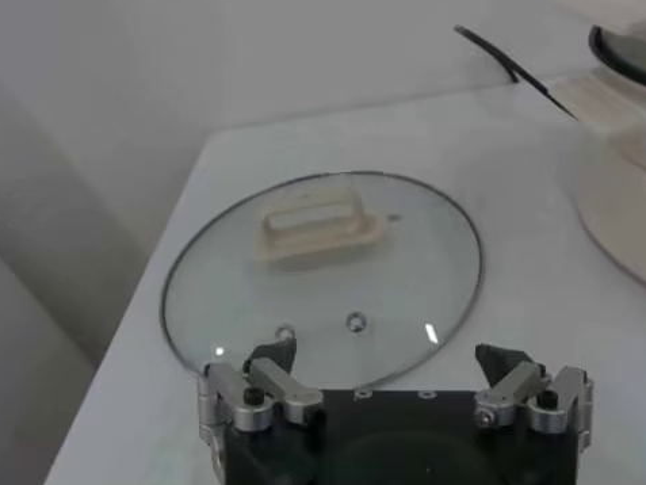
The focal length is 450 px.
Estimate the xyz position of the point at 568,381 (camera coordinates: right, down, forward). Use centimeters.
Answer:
(9.2, 5.2, 15.9)

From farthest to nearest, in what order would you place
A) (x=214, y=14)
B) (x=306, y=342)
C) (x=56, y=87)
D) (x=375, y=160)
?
(x=56, y=87)
(x=214, y=14)
(x=375, y=160)
(x=306, y=342)

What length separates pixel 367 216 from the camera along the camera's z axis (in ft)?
1.25

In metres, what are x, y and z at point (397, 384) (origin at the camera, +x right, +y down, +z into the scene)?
(0.050, 0.094, 0.293)

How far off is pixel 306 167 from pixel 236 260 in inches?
6.68

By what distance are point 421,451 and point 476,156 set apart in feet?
1.36

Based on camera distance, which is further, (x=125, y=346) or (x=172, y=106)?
(x=172, y=106)

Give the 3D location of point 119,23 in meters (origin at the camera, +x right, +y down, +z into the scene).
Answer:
(-0.249, -0.269, 0.570)

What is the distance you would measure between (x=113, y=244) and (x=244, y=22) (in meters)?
0.43

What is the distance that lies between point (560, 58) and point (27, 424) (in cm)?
88.6

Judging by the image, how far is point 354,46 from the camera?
0.59 m

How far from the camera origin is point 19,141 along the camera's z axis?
664mm

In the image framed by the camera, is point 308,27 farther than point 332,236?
Yes

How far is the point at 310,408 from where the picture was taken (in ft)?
0.48

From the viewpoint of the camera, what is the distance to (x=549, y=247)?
35.7 cm

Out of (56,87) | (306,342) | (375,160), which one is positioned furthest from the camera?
(56,87)

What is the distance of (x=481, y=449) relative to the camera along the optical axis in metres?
0.13

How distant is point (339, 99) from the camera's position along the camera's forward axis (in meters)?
0.63

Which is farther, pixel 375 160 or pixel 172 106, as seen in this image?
pixel 172 106

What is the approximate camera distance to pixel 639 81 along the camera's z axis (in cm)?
24.6

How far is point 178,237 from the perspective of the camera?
0.47 meters

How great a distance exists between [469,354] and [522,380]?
5.67 inches

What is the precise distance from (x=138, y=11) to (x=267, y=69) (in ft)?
0.54
